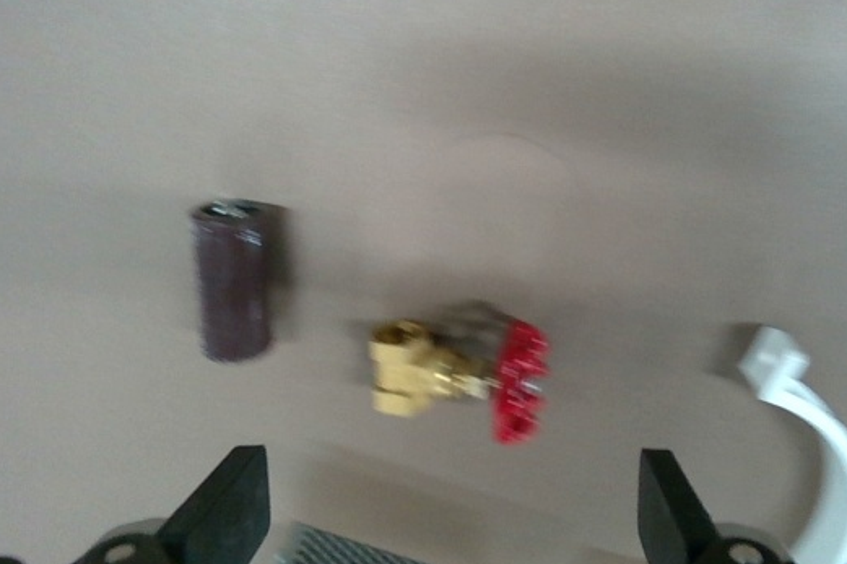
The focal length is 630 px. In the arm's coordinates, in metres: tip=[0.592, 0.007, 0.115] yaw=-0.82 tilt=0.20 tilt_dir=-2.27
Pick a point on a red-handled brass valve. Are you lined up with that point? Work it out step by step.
Red-handled brass valve: at (464, 373)
Going straight down, the gripper lands at: (462, 306)
Offset right in the picture ≈ 0.001 m
Offset up in the picture ≈ -0.020 m
Picture right, in the arm's axes = (cos(yaw), sin(yaw)) = (cos(-0.82), sin(-0.82)) = (0.682, -0.731)
Picture up, in the arm's axes = (-sin(yaw), cos(yaw)) = (0.731, 0.682)
Move = offset right × picture right + offset up × picture up = 0.001 × (0.682, -0.731) + (-0.020) × (0.731, 0.682) = (-0.014, -0.014) m
Goal = tip + move = (0.592, 0.007) + (-0.014, -0.014) = (0.578, -0.007) m
Length of the move = √((-0.014)² + (-0.014)²) = 0.01980 m
Lined up (within 0.02 m)? 0.01980 < 0.02, so yes
